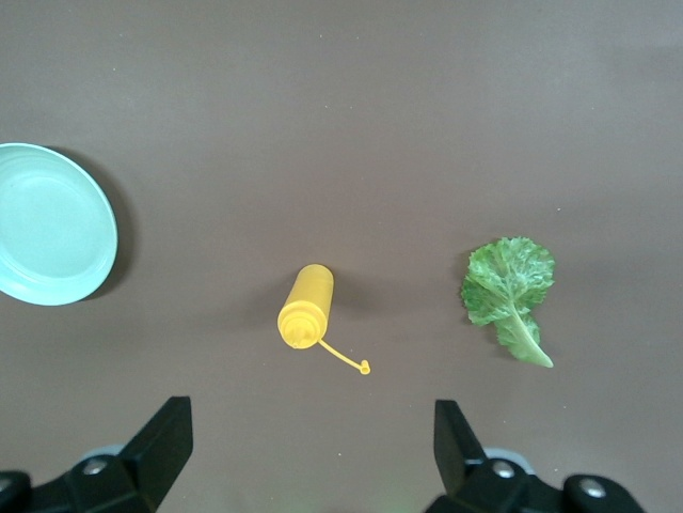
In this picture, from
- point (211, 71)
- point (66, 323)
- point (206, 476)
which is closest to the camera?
point (211, 71)

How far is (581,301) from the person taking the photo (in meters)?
0.531

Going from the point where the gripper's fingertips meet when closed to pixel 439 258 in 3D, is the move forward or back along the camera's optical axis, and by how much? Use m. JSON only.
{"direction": "forward", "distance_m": 0.355}

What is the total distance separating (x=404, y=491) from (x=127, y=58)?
68.7 cm

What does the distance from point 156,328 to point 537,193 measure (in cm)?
51.9

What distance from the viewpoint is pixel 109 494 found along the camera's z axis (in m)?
0.094

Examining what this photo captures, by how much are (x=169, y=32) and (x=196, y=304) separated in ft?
1.062

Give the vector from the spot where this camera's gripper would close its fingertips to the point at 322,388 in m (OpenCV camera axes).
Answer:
(-0.019, 0.121, 0.411)

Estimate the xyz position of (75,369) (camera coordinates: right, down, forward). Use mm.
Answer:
(-378, 156, 575)

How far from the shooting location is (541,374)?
0.561 m

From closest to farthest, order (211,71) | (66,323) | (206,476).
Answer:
(211,71)
(66,323)
(206,476)

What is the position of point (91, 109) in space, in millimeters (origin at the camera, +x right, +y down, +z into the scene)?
(-297, -174, 480)

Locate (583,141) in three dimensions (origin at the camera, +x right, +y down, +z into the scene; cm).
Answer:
(27.8, -13.6, 47.7)

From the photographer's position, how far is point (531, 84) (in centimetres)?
46.1

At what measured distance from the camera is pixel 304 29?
45.2cm

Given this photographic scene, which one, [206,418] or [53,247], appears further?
[206,418]

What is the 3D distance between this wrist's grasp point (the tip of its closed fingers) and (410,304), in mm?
385

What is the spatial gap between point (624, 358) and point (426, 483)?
33.2 centimetres

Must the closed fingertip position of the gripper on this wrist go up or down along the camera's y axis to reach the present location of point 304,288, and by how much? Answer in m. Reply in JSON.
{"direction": "up", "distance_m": 0.028}

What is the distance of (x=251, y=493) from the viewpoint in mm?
627

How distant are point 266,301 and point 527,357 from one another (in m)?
0.339

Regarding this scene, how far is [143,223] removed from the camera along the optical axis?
516mm

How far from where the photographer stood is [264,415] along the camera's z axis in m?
0.588

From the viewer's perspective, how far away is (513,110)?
18.48 inches

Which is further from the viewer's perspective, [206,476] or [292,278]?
[206,476]

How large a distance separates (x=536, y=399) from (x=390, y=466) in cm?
23.2
